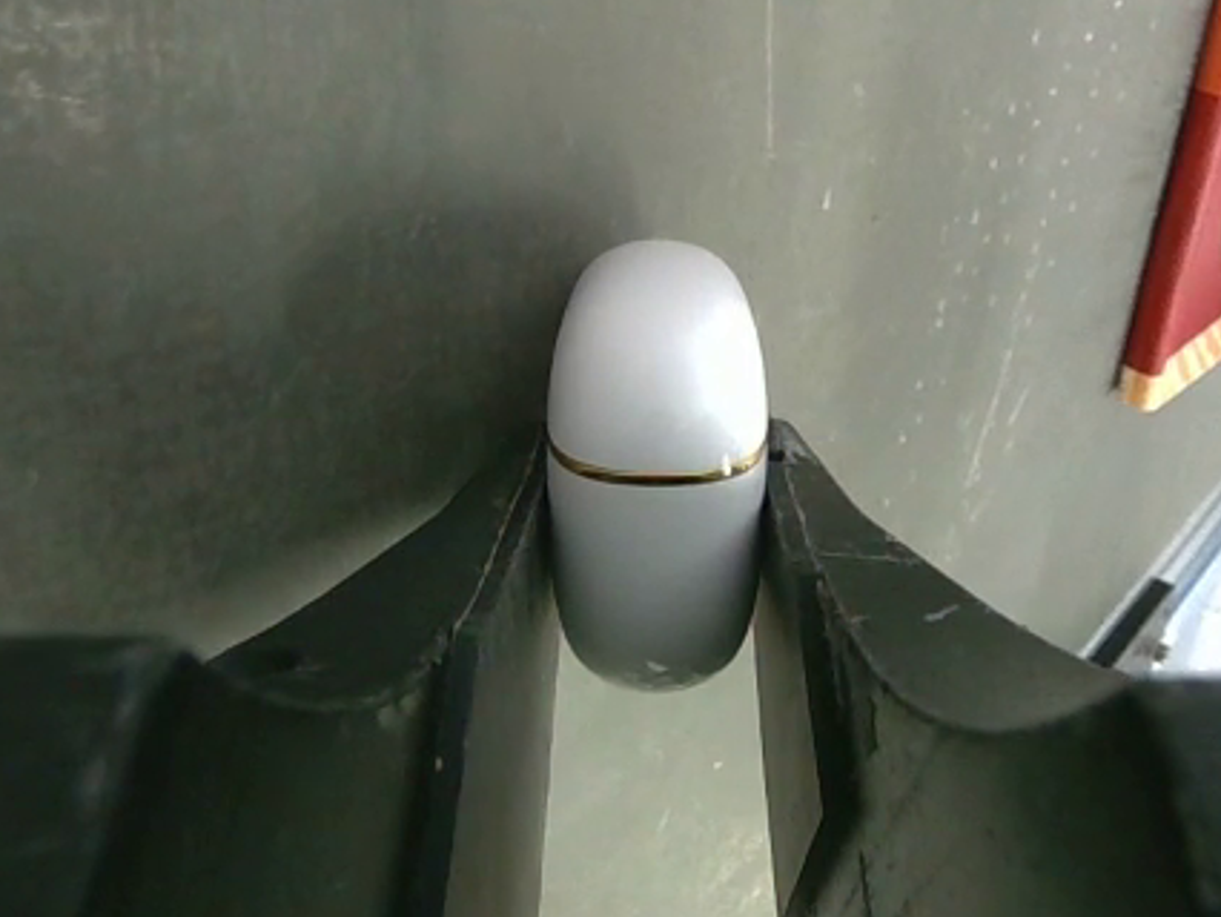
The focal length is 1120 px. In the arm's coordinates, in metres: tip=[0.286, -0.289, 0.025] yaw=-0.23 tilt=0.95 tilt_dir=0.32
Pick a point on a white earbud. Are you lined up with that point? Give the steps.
White earbud: at (654, 373)
Where the gripper would land, going straight down: (578, 415)
Gap right in the image ~ -0.014 m (as if seen from straight overhead; perspective puts the point's pixel right of the landing spot)
Gap up in the image ~ 0.021 m
Image right, in the arm's axes = (cos(yaw), sin(yaw)) = (cos(-0.23), sin(-0.23)) = (0.974, -0.228)
Image up, in the arm's axes = (-sin(yaw), cos(yaw)) = (0.228, 0.974)
Move = gap right * image right + gap up * image up = -0.014 * (0.974, -0.228) + 0.021 * (0.228, 0.974) = (-0.009, 0.024) m
New position = tip + move = (0.286, -0.289) + (-0.009, 0.024) = (0.277, -0.265) m
Length of the move = sqrt((-0.009)**2 + 0.024**2) = 0.026 m
Lined up (within 0.02 m)? 0.026 >= 0.02, so no
